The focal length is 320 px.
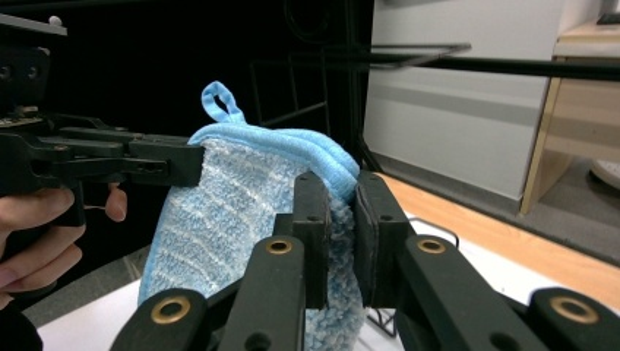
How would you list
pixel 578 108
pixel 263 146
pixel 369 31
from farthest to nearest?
1. pixel 369 31
2. pixel 578 108
3. pixel 263 146

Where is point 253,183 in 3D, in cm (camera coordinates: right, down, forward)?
(-2.6, 0.3, 15.2)

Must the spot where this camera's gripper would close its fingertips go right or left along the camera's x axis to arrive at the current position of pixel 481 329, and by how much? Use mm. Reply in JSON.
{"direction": "right", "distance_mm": 18}

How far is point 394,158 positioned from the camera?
5.858 feet

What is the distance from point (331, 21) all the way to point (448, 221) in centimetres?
116.3

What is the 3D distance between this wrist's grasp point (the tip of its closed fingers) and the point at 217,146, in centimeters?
8.7

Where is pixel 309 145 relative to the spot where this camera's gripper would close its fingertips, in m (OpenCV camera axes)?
(-0.009, -0.020, 0.010)

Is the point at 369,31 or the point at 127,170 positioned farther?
the point at 369,31

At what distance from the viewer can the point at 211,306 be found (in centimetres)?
6.2

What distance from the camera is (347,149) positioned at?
1.595 meters

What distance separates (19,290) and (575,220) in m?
1.702

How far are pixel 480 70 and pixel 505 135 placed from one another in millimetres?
426

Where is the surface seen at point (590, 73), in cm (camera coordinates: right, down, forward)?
(70.9, -25.8, 79.4)

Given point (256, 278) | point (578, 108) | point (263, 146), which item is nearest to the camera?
point (256, 278)

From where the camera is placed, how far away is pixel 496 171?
53.91 inches

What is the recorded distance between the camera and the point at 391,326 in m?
0.335

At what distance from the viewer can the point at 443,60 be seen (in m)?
1.073

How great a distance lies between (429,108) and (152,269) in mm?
1528

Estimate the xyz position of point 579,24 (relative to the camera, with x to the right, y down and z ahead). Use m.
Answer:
(0.973, -0.546, 1.133)

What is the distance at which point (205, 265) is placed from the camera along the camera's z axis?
164 mm

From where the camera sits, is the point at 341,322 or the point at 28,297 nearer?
the point at 341,322

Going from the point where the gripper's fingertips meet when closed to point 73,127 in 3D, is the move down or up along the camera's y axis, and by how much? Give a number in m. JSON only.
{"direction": "up", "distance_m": 0.038}

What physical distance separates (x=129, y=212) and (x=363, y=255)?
53.39 inches

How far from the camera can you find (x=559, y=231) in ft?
4.125

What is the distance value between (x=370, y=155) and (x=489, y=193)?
1.837 ft

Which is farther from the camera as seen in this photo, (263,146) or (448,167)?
(448,167)

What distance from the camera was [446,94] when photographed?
4.633ft
